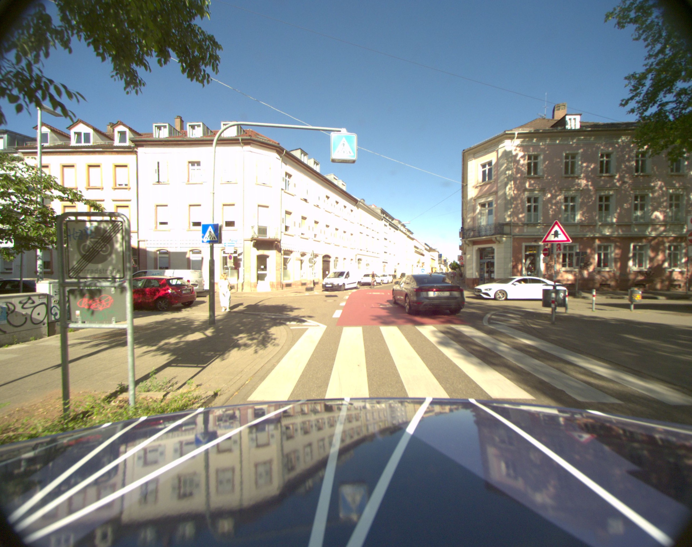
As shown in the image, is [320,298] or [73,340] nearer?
[73,340]

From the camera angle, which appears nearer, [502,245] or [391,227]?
[502,245]

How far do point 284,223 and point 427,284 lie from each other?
16177 mm

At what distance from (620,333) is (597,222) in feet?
55.7

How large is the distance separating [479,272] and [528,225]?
4967 mm

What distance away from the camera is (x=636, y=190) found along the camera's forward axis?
60.0ft

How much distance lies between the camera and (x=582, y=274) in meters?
18.6

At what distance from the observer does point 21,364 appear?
14.1 ft

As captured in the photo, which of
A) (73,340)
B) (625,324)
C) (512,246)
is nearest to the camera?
(73,340)

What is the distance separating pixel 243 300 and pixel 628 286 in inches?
1100

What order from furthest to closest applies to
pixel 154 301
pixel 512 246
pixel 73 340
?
pixel 512 246
pixel 154 301
pixel 73 340

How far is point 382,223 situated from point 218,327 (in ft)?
140

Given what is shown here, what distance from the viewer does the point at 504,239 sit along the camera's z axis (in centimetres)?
1836

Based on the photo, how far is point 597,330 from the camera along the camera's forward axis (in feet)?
23.7

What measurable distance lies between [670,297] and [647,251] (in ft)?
11.9

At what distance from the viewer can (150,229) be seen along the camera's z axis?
19775mm

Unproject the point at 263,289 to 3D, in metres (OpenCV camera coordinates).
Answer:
(-6.93, 1.08, 20.00)

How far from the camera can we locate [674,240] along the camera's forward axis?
18.2 meters

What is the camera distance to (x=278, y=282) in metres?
20.7

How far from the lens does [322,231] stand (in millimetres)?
27371

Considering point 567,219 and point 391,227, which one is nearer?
point 567,219

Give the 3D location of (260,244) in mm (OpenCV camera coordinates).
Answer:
(-7089, -2607, 19866)

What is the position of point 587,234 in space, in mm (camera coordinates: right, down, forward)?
(18305, -3177, 18503)
